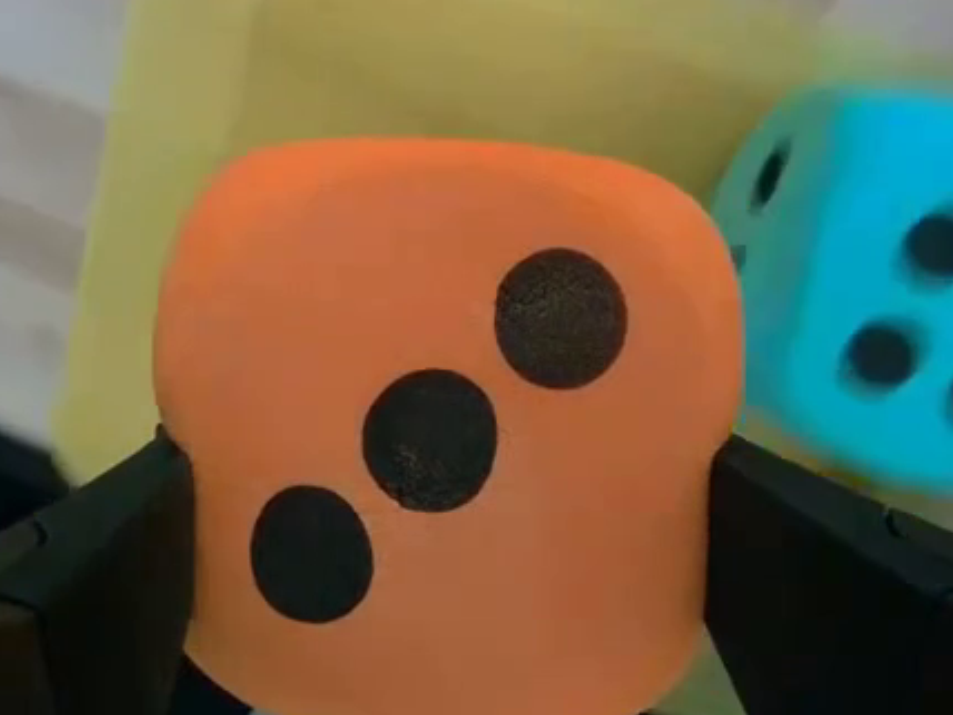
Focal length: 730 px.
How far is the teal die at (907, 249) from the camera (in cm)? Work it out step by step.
Real span ~ 8.2 cm
Edges: (907, 85), (907, 486)
Span in the image = 486 - 85 = 401 px
Distance = focal length * real span / span in the image = 730 * 8.2 / 401 = 14.9 cm
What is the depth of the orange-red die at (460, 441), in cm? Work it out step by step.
Real span ~ 6.8 cm
Edges: (179, 441), (720, 441)
Span in the image = 720 - 179 = 541 px
Distance = focal length * real span / span in the image = 730 * 6.8 / 541 = 9.2 cm
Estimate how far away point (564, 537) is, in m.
0.09
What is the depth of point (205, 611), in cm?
9.2
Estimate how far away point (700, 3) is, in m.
0.21
